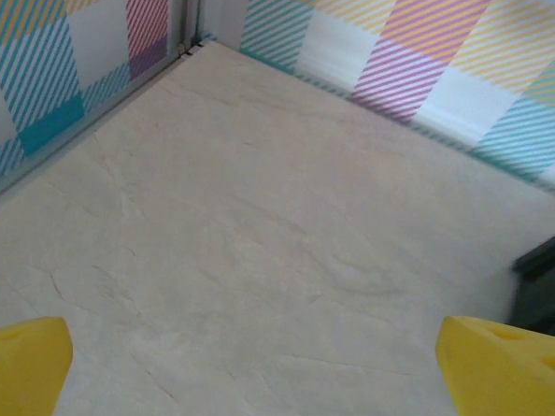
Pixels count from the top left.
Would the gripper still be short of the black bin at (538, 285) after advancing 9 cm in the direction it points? yes
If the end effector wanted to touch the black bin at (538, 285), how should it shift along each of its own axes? right by 9.0 in; down by 4.6 in; forward by 6.3 in
